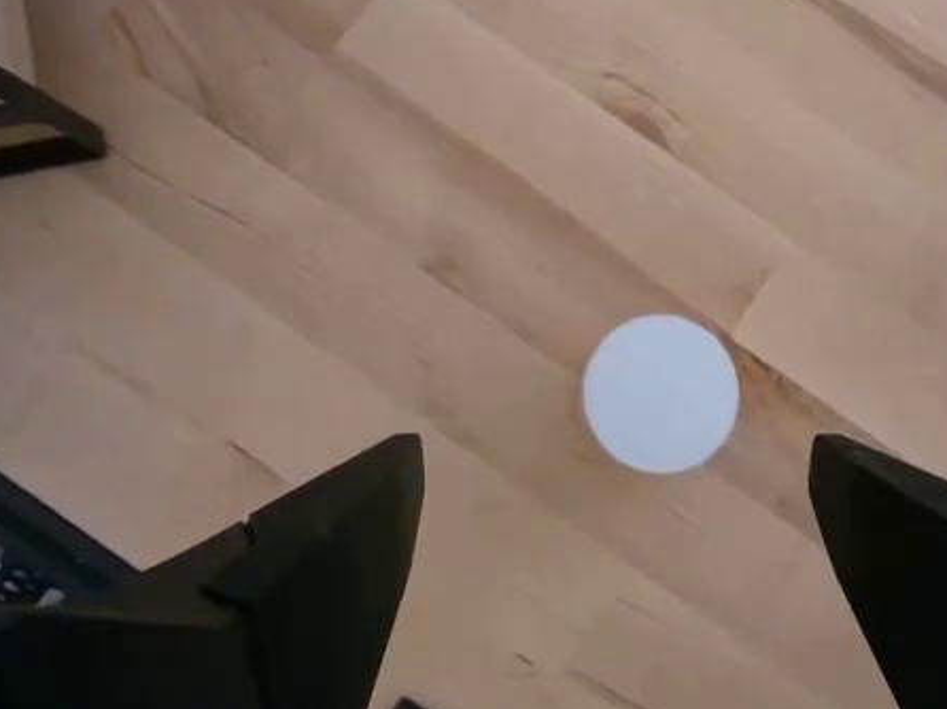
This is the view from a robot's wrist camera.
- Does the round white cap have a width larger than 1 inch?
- yes
